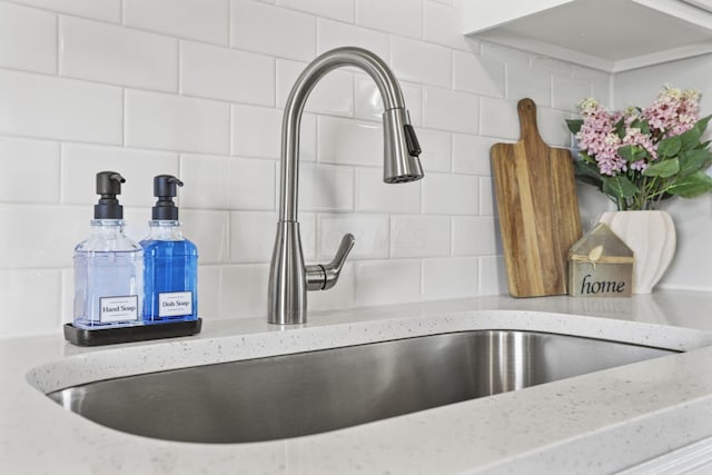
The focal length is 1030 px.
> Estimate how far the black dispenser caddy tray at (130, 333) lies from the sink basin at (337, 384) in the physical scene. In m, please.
0.27
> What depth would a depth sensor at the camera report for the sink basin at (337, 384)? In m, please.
1.29
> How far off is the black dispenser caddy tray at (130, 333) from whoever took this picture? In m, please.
1.18
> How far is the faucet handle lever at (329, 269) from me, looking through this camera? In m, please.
1.38
